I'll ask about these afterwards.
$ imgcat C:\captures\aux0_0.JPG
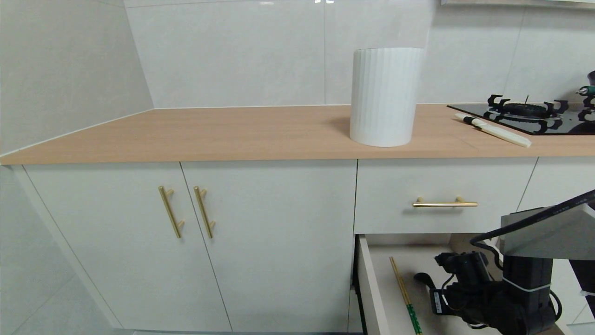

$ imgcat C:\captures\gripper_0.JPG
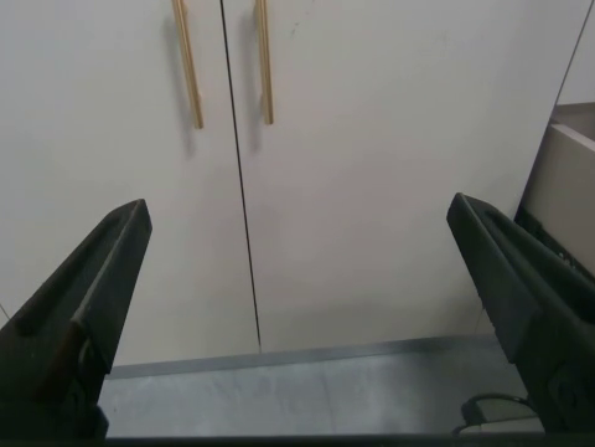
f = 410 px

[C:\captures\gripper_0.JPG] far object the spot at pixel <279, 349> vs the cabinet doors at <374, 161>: the spot at pixel <279, 349>
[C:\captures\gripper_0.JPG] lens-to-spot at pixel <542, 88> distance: 526 millimetres
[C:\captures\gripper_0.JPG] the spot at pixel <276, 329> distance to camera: 727 millimetres
